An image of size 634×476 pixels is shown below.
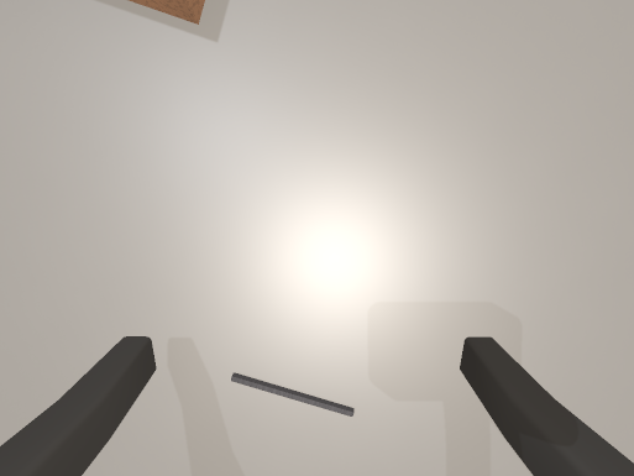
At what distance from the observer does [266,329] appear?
0.451ft

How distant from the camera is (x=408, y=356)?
13.8cm

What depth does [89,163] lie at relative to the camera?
13.5 cm

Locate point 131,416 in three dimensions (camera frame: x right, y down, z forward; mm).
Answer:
(-75, 72, 138)

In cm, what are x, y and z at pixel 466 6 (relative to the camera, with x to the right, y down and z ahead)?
(5.3, -8.1, 13.4)

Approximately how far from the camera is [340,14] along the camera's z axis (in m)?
0.134

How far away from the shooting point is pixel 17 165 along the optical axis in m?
0.134

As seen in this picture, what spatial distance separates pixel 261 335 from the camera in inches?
5.41

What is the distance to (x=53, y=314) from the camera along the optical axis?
13.6cm

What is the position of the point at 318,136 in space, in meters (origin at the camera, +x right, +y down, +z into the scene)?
(0.000, -0.037, 0.135)

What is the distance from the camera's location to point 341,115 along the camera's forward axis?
13.5cm

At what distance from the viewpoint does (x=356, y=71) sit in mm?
135
